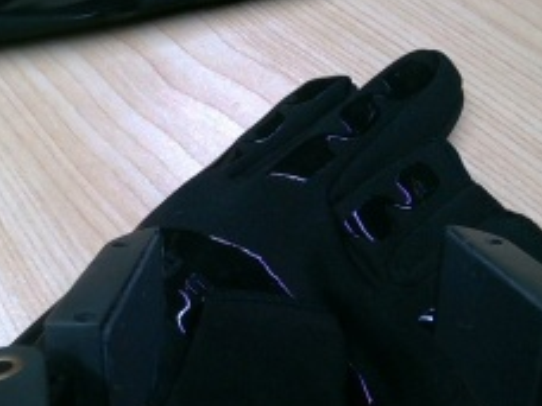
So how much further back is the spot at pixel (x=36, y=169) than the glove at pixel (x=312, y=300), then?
Approx. 3.9 cm.
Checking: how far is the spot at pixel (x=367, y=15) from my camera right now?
Approx. 19.9 cm.
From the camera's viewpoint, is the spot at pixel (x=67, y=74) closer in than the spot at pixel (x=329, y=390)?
No.
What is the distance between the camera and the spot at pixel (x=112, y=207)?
Approx. 15.4 cm.
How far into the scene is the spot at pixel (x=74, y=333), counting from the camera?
Approx. 6.2 cm.
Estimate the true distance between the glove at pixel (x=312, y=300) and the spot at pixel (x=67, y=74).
Approx. 12.2 cm.
